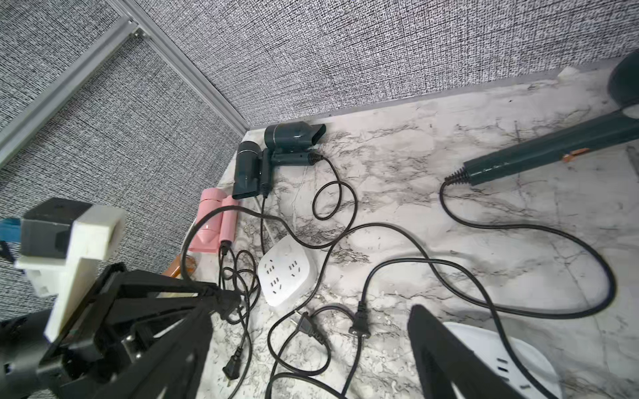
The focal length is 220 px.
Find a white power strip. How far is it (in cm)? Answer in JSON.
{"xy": [287, 269], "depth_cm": 39.2}
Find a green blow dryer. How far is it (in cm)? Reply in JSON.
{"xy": [566, 139], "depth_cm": 26.2}
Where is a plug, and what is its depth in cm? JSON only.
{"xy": [360, 330], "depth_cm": 29.3}
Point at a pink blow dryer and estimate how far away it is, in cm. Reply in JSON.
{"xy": [216, 233], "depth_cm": 55.0}
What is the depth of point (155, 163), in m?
0.66
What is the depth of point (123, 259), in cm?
61.1
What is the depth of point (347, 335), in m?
0.32
